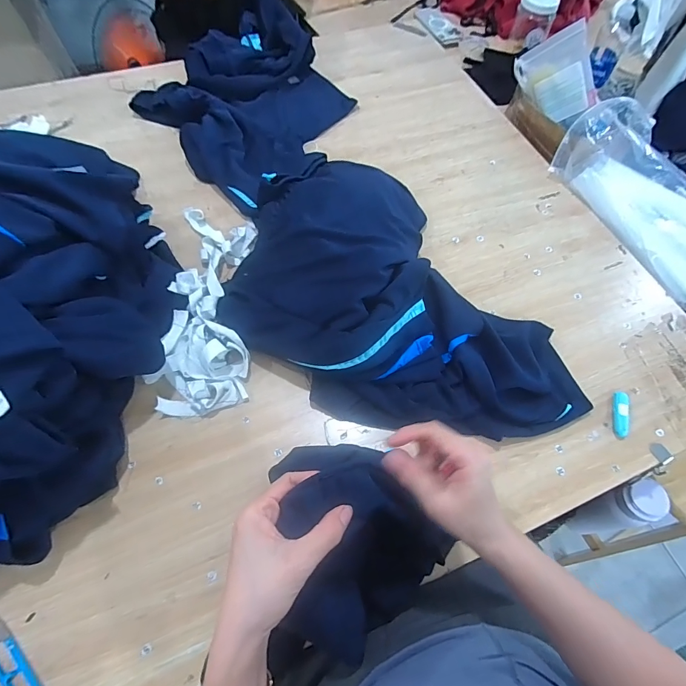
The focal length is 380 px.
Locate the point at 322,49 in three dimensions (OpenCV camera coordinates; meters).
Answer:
(-0.044, -0.702, 0.988)

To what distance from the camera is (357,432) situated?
20.46 inches

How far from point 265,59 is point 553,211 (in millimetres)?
676

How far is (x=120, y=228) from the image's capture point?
1.702 ft

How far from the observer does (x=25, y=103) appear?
34.93 inches

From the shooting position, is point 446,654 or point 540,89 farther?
point 540,89

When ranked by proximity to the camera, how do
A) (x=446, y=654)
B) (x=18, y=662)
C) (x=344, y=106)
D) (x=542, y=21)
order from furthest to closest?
(x=542, y=21), (x=344, y=106), (x=18, y=662), (x=446, y=654)

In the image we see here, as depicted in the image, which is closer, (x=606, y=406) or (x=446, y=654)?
(x=446, y=654)

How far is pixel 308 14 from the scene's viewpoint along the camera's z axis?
113.2 cm

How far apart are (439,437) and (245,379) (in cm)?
34.8

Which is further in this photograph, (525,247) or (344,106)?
(344,106)

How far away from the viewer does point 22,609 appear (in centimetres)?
44.2

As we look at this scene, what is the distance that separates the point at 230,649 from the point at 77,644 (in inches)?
11.97

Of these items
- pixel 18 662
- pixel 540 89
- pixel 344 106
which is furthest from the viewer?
pixel 344 106

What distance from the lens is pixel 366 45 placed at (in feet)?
3.267

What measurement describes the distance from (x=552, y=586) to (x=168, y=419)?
0.501m

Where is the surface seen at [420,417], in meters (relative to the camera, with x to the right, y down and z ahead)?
(0.108, 0.104, 0.512)

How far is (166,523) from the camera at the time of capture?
0.479 metres

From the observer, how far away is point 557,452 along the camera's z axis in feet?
1.628

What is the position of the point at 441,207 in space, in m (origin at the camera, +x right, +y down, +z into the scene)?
(0.189, -0.252, 0.729)

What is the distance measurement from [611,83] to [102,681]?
1.484m

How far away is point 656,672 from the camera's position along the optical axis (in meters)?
0.255

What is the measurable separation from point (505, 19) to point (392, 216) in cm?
87.6
